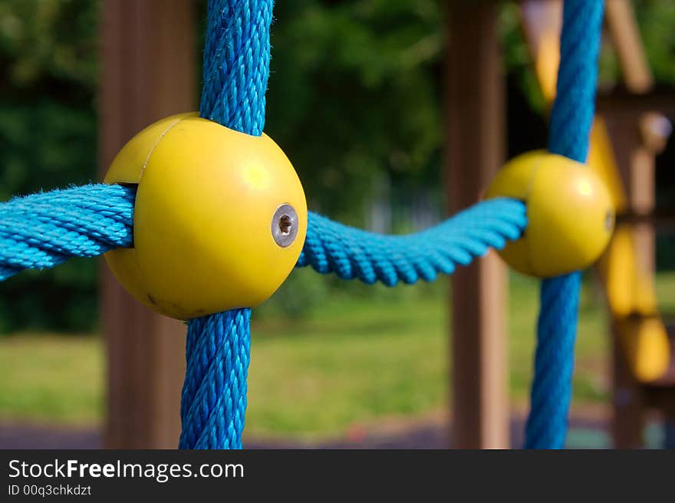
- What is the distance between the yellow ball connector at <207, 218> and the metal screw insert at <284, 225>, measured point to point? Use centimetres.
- 2.3 cm.
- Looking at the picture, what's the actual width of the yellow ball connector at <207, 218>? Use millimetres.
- 54 mm.
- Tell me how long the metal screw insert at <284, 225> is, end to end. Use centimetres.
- 1.2 cm.
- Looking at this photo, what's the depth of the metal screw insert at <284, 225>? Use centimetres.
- 32.2 cm.
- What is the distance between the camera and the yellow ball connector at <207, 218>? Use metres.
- 0.309 m.
